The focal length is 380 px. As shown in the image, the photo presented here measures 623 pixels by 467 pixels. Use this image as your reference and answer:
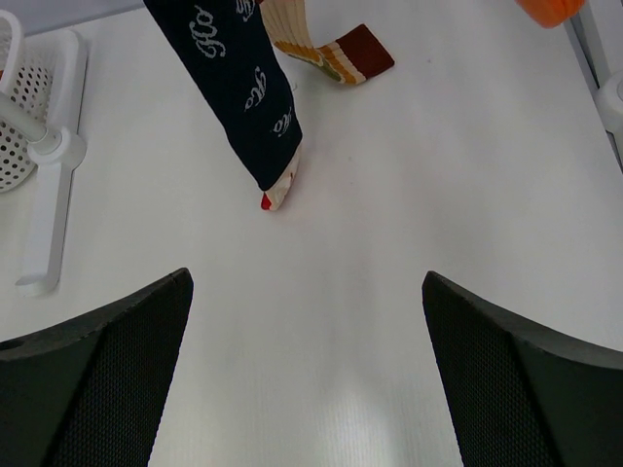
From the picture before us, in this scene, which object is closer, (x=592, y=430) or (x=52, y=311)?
(x=592, y=430)

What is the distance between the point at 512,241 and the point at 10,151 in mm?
544

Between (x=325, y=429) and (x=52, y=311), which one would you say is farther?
(x=52, y=311)

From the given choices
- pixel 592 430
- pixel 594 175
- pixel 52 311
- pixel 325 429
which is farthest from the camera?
pixel 52 311

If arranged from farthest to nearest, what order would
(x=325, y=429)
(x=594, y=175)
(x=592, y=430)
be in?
(x=594, y=175)
(x=325, y=429)
(x=592, y=430)

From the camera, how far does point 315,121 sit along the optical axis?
41.9 cm

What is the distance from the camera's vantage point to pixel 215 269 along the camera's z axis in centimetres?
38.2

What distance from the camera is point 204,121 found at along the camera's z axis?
45.1 centimetres

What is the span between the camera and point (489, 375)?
0.308 ft

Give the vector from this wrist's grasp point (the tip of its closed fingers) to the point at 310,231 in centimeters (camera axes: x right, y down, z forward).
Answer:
(0.0, -2.0, 22.6)

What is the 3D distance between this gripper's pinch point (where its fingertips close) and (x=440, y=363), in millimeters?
57

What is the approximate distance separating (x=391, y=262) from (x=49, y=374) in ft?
0.997

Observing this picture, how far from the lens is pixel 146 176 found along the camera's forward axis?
0.440 m

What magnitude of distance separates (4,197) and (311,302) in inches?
16.55

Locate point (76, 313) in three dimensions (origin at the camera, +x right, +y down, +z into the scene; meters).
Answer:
(-0.248, 0.085, 0.396)

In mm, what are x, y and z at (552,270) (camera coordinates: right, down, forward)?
(202, 32, 319)

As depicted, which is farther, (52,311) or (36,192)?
(36,192)

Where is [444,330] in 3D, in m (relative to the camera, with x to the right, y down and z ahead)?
(0.044, 0.032, 0.126)

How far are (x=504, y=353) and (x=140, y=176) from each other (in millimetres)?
442

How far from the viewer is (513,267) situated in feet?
1.070

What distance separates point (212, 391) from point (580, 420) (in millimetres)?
328

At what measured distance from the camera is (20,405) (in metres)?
0.063

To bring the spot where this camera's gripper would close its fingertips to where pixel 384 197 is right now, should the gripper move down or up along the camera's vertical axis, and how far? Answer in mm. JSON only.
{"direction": "up", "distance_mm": 53}

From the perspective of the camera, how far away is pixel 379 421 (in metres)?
0.306

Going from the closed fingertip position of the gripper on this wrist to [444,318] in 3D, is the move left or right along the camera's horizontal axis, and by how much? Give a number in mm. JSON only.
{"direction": "right", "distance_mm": 46}

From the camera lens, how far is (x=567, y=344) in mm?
79

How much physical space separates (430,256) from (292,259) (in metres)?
0.128
